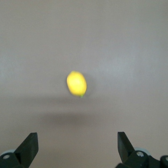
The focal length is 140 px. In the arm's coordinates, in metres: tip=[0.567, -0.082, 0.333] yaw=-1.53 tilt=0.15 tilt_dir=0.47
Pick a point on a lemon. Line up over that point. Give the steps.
Lemon: at (76, 83)
Spot straight below the gripper: (88, 103)
Gap right in the picture ≈ -0.034 m
Gap up in the picture ≈ 0.067 m
Picture right, in the arm's axes = (cos(yaw), sin(yaw)) = (cos(-1.53), sin(-1.53)) = (0.041, -0.999)
Picture up, in the arm's axes = (-sin(yaw), cos(yaw)) = (0.999, 0.041)
Move = gap right * picture right + gap up * picture up = -0.034 * (0.041, -0.999) + 0.067 * (0.999, 0.041) = (0.066, 0.037) m
Goal = tip + move = (0.567, -0.082) + (0.066, 0.037) = (0.633, -0.045) m
Distance to move = sqrt(0.066^2 + 0.037^2) = 0.076 m
Lined up to begin with (within 0.02 m)? 0.076 >= 0.02, so no
